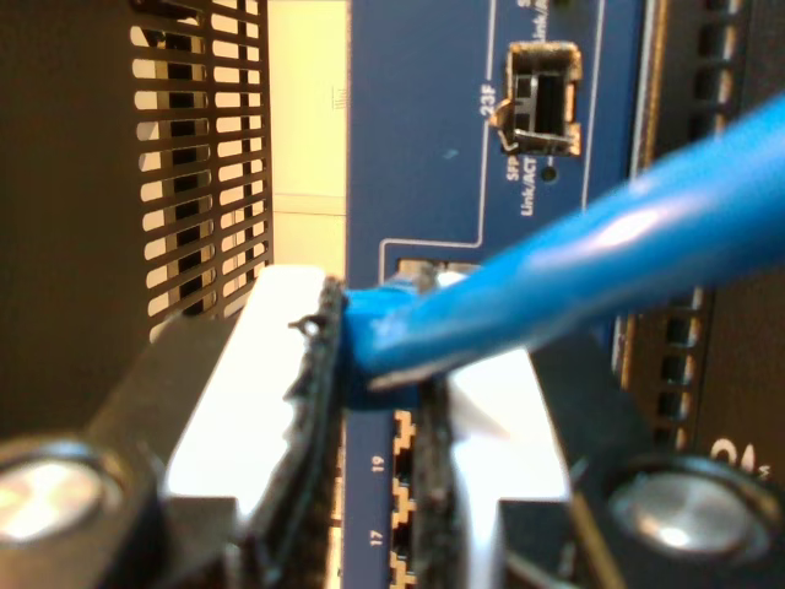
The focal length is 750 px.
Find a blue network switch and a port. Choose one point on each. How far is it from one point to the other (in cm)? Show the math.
Blue network switch: at (437, 193), depth ≈ 11.8 cm
Port: at (535, 123), depth ≈ 11.2 cm
Difference across the image ≈ 1.7 cm
Depth difference = 11.8 - 11.2 = 0.6 cm
Total distance = sqrt(difference across the image^2 + depth difference^2) = sqrt(1.7^2 + 0.6^2) = 1.8 cm
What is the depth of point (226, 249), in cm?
45.4
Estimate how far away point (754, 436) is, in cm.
10.7
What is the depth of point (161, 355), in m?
0.09
